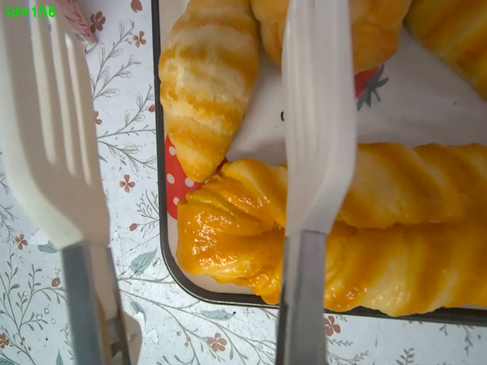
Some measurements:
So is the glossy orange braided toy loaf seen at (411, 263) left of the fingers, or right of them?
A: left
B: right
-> B: right
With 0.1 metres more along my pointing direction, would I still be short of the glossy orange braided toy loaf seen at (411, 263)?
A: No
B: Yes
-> A: No
